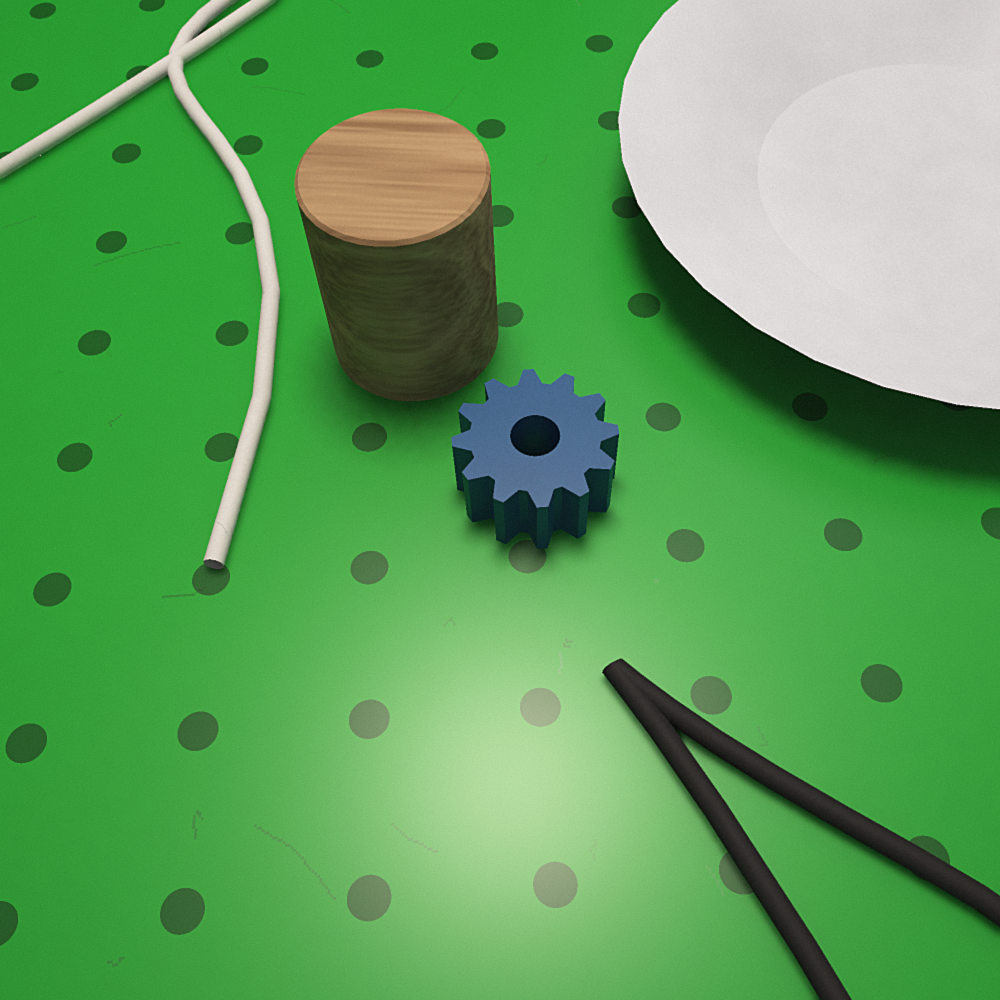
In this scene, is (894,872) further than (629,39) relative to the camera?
No

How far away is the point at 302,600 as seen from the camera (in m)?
0.226

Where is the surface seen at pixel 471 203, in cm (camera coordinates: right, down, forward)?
(-0.6, -5.8, 21.2)

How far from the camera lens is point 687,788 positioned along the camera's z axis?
0.658ft

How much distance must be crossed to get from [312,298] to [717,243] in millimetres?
99

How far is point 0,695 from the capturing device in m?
0.217

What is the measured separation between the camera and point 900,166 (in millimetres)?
281

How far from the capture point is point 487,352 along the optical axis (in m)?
0.252

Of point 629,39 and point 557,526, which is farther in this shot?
point 629,39

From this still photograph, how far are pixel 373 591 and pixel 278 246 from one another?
0.339 feet

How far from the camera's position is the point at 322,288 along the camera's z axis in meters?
0.233

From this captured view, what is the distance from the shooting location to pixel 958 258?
0.865ft

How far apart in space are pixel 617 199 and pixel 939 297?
84 millimetres

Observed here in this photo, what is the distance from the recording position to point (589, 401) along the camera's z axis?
22.9cm

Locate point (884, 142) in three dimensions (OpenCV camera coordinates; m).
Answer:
(0.101, -0.094, 0.286)

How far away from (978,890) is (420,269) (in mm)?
152

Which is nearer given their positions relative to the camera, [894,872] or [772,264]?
[894,872]
